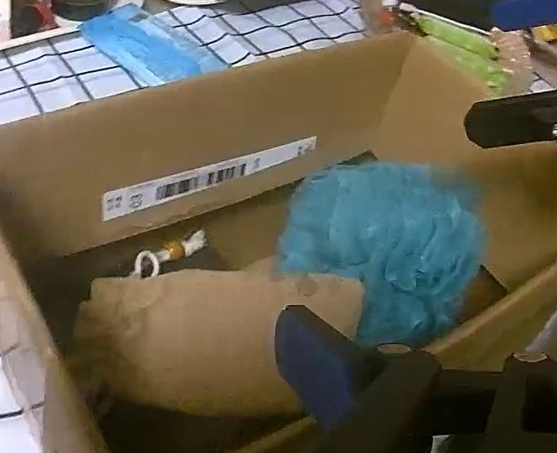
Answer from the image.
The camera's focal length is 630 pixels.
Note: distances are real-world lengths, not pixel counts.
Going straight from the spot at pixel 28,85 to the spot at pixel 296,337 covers 453 mm.
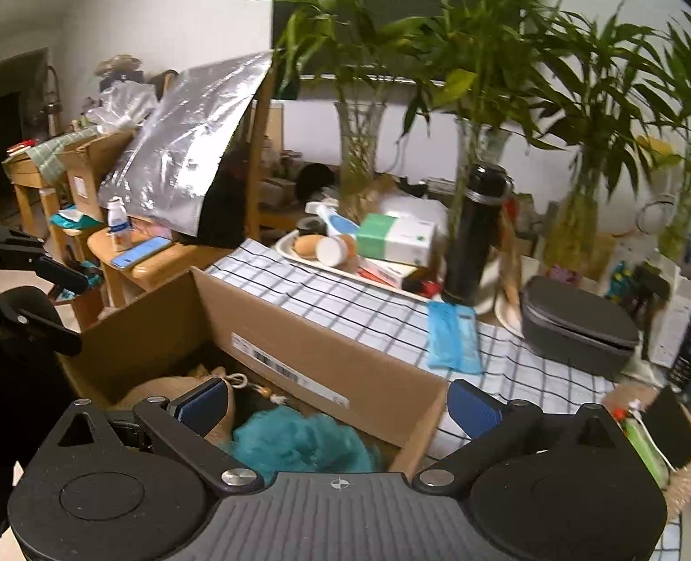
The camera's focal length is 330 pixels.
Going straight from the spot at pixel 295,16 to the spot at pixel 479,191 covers 472 mm.
